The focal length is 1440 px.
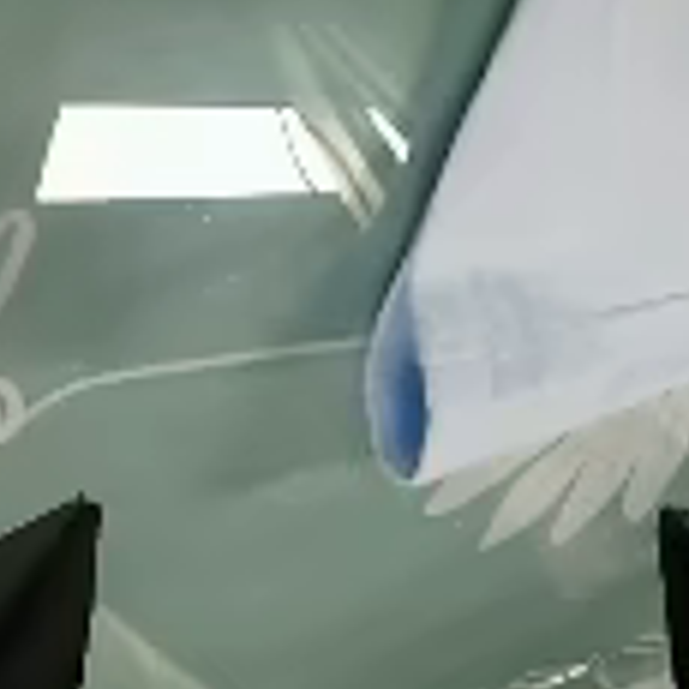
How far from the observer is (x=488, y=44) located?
0.601 feet

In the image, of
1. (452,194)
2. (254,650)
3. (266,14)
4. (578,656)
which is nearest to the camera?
(266,14)

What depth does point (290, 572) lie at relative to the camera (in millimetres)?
239

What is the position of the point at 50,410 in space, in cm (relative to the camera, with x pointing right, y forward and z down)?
(-3.7, 18.5, 0.8)

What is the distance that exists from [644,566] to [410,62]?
16.6 centimetres

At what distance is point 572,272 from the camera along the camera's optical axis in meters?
0.224

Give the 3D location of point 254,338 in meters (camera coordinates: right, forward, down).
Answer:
(-0.012, 0.196, -0.001)

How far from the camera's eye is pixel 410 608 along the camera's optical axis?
0.268 meters

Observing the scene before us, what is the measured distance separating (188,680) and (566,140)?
0.364 ft

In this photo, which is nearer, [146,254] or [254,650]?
[146,254]

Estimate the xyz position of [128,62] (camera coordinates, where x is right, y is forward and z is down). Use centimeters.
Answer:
(-2.3, 15.8, -3.1)

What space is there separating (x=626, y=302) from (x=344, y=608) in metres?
0.074

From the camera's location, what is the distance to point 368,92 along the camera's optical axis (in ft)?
0.583

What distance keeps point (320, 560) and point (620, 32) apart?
0.100 m

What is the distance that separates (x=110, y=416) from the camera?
0.627ft

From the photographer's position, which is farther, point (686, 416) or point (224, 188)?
point (686, 416)

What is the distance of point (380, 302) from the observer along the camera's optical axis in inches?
8.07

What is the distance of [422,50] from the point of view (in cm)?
17.8

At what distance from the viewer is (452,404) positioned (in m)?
0.228

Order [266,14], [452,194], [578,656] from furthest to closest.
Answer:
[578,656], [452,194], [266,14]

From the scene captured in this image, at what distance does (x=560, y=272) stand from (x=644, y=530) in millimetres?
96

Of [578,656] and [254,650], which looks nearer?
[254,650]

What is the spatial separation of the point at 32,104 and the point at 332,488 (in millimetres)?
94
